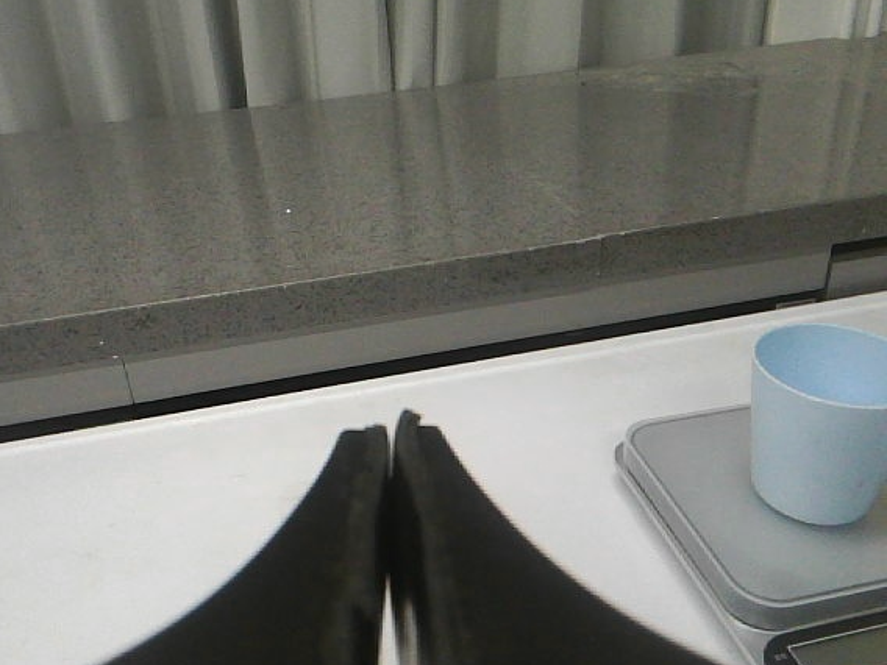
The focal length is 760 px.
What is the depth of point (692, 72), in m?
1.096
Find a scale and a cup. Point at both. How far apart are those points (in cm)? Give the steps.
Scale: pixel (798, 589), depth ≈ 35.8 cm
Cup: pixel (819, 375), depth ≈ 40.4 cm
Offset in the image plane ≈ 10.1 cm
Depth offset = 40.4 - 35.8 = 4.6 cm
Distance = sqrt(offset in the image plane^2 + depth offset^2) = sqrt(10.1^2 + 4.6^2) = 11.1 cm
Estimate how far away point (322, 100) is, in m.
1.128
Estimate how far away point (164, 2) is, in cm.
105.8
